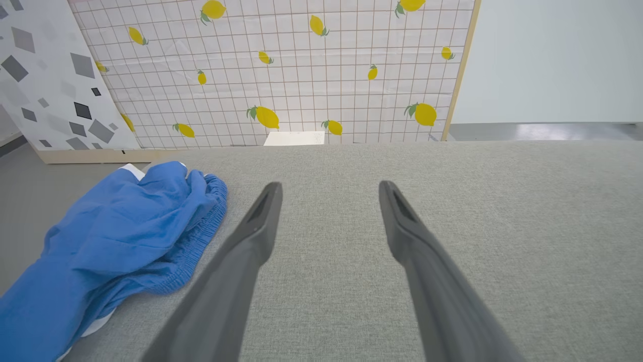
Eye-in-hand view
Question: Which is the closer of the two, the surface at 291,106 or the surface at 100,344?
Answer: the surface at 100,344

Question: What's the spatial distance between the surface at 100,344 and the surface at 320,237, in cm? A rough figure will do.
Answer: roughly 21cm

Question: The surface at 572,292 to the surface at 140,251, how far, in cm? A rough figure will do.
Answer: roughly 37cm

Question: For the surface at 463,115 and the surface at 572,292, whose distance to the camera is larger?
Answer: the surface at 463,115

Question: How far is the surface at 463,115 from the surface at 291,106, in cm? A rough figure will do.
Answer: roughly 75cm

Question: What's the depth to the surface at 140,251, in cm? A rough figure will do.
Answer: roughly 20cm

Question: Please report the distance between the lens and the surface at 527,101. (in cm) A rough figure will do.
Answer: roughly 100cm

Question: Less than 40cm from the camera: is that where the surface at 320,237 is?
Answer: yep

